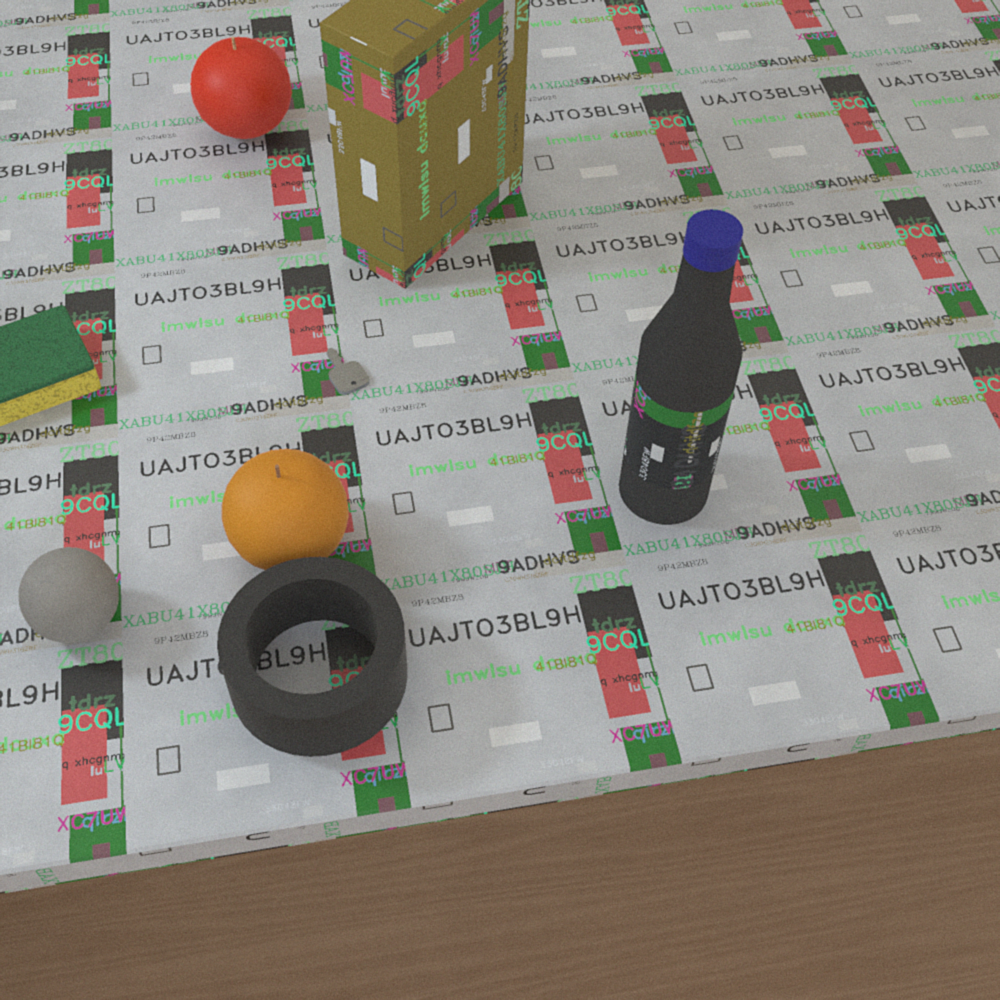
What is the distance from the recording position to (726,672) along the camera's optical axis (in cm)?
81.5

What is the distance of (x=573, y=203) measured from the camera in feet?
3.471

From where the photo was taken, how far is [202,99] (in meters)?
1.050

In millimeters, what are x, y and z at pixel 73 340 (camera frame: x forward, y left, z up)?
(926, 294, 110)

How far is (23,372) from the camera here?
2.980 ft

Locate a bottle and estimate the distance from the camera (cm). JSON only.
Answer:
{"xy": [685, 380], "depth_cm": 76.5}

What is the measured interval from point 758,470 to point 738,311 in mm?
148

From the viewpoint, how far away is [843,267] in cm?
102.2

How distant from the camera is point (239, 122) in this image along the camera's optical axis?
1.055 m

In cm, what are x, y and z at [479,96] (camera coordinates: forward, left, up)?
(94.7, 1.4, 28.5)

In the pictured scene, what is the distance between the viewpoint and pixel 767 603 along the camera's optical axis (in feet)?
2.770

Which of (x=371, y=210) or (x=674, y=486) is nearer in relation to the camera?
(x=674, y=486)

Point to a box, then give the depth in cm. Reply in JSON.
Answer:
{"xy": [423, 123], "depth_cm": 90.3}

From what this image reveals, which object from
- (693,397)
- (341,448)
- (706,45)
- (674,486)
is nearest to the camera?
(693,397)

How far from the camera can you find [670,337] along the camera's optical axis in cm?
75.6

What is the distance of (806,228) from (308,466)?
0.465m

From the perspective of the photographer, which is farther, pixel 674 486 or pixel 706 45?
pixel 706 45

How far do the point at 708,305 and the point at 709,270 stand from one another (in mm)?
26

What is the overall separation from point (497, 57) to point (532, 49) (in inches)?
9.81
